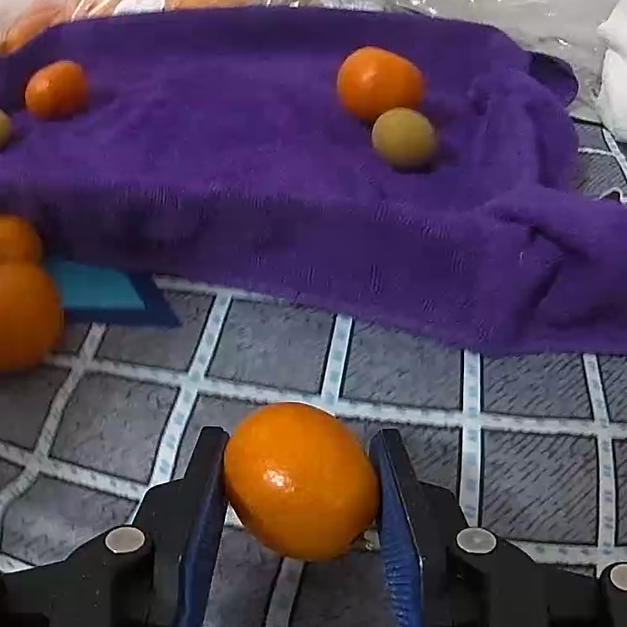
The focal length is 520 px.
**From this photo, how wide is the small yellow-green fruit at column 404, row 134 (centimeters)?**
2.8

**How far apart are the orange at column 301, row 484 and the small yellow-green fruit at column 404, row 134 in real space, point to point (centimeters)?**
15.8

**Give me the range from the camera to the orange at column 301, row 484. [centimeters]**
9.5

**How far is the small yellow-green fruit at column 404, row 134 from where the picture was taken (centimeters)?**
20.4

